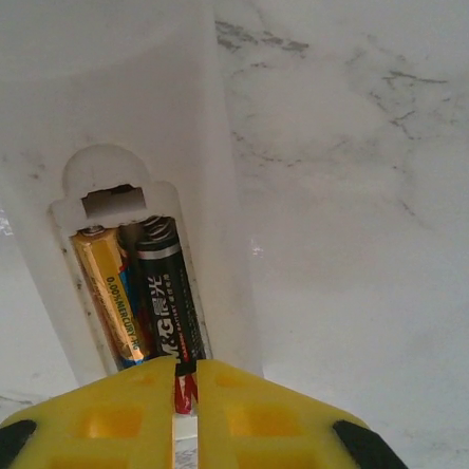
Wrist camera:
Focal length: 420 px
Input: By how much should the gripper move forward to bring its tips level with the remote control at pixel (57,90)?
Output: 9 mm
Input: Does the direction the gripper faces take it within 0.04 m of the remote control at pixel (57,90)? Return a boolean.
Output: false
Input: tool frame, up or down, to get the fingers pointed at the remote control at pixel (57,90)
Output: up
